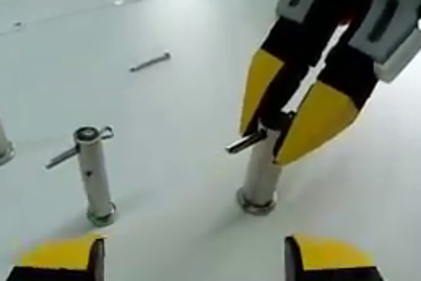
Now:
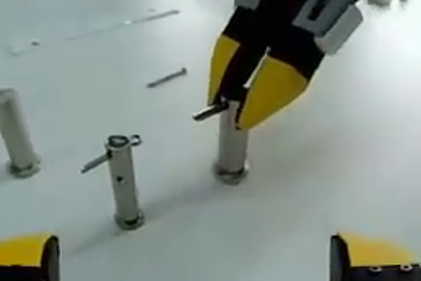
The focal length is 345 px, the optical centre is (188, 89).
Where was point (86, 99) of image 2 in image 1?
[65, 84]
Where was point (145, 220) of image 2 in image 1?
[117, 216]
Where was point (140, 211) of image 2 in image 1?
[113, 208]
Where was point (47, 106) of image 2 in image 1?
[25, 90]
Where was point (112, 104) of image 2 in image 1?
[92, 89]
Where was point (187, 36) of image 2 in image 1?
[173, 19]
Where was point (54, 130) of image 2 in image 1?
[30, 116]
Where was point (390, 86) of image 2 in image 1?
hidden
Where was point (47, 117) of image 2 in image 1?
[24, 102]
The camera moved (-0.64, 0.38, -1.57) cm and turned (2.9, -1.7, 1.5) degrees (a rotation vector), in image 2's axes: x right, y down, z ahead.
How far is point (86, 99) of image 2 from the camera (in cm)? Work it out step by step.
Same point in image 1: (65, 84)
Lens distortion: too large to triangulate
Depth by eye ≈ 33.2 cm
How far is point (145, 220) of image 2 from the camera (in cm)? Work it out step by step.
Same point in image 1: (117, 216)
Lens distortion: too large to triangulate
Depth by eye ≈ 20.5 cm
